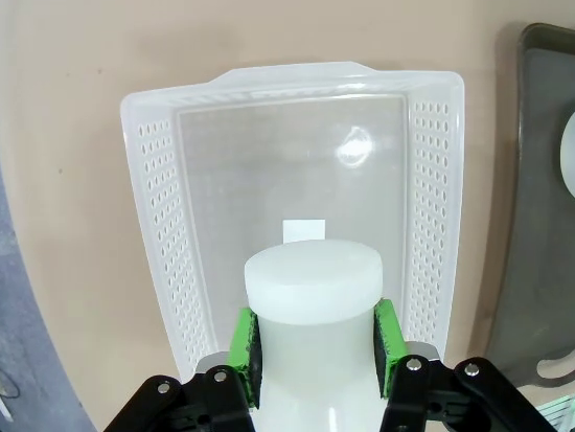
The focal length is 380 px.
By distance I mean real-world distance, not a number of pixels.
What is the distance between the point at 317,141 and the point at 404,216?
9.8 centimetres

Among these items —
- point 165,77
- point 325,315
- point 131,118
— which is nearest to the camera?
point 325,315

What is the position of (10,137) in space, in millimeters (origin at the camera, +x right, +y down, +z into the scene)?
(-257, -73, 281)

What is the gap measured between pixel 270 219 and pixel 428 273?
135 millimetres

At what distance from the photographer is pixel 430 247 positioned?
277 millimetres

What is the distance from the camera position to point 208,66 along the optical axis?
0.895 feet

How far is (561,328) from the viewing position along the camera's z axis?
365 mm

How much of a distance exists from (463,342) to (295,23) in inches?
13.83

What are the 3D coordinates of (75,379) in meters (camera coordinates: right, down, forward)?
(-0.251, 0.190, 0.370)

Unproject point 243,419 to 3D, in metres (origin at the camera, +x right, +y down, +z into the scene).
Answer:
(-0.012, 0.052, 0.087)

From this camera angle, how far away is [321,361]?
0.126 meters

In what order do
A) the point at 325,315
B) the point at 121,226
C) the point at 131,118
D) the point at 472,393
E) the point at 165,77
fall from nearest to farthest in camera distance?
the point at 472,393 < the point at 325,315 < the point at 131,118 < the point at 165,77 < the point at 121,226

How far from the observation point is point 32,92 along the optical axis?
0.884 feet

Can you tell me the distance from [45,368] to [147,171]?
169.8cm

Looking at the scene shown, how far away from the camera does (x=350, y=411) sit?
0.133m

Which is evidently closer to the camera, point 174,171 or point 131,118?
point 131,118

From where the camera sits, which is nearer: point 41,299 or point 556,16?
point 556,16

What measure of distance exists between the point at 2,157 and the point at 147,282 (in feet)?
0.624

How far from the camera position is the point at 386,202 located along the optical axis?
0.310m

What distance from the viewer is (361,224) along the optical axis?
0.315 m

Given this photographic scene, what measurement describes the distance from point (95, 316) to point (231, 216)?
18.2cm

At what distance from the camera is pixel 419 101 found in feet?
0.866

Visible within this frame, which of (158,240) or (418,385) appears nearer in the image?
(418,385)
